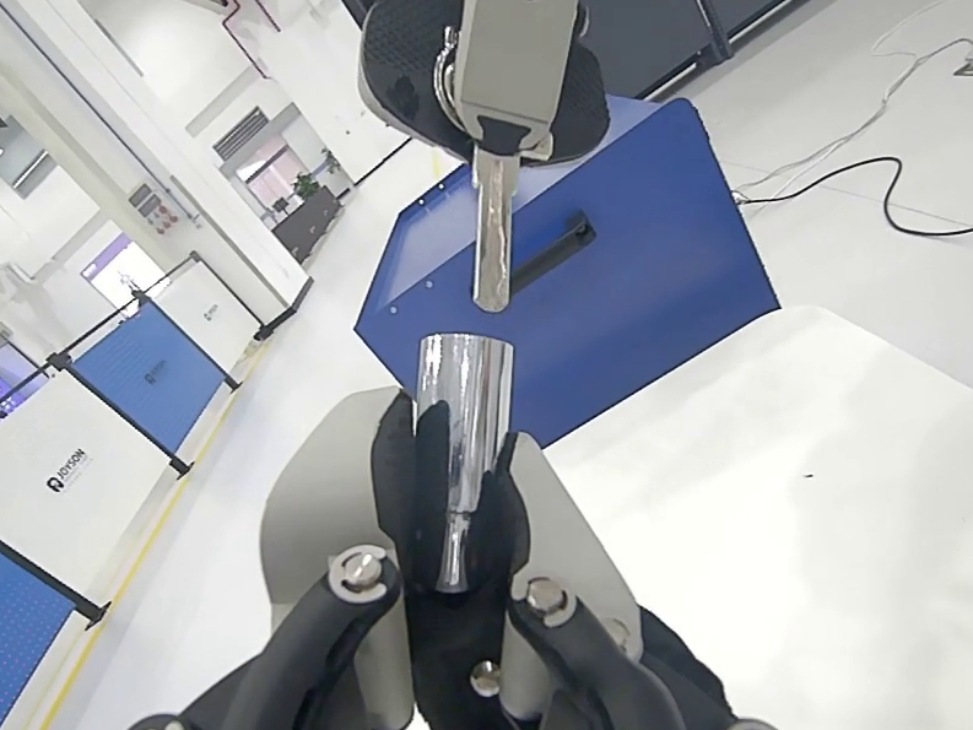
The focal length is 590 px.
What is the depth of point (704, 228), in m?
0.598
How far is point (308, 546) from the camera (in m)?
0.094
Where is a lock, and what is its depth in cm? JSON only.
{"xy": [461, 406], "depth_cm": 11.8}
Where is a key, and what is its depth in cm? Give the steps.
Position in the image: (487, 219)
Endpoints: (496, 156), (496, 312)
Span in the image = 312 - 156 = 156 px
Actual span ≈ 3.3 cm
Depth = focal length · actual span / span in the image = 590 · 3.3 / 156 = 12.5 cm
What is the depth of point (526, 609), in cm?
8.8
